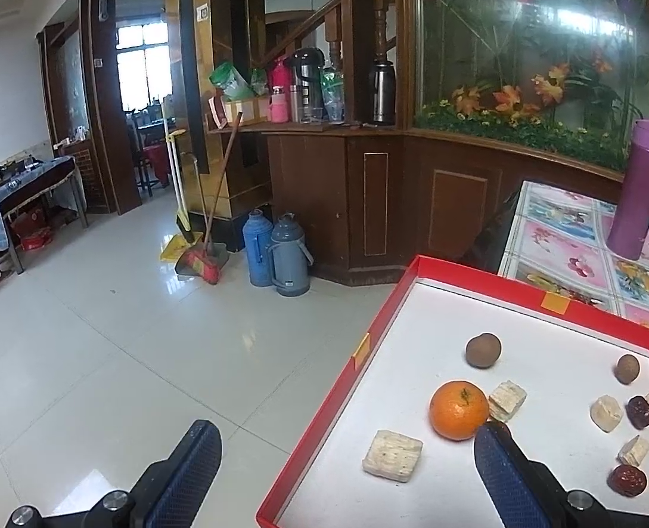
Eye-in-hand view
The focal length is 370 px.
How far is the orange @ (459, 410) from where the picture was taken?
Close to 17.7 cm.
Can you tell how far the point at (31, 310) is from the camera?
It's 183.8 cm away.
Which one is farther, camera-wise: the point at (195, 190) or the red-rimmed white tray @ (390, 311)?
The point at (195, 190) sits farther back.
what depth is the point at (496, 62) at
Its depth is about 116.9 cm.
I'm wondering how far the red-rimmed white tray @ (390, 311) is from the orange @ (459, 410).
About 10.9 cm, straight-line.
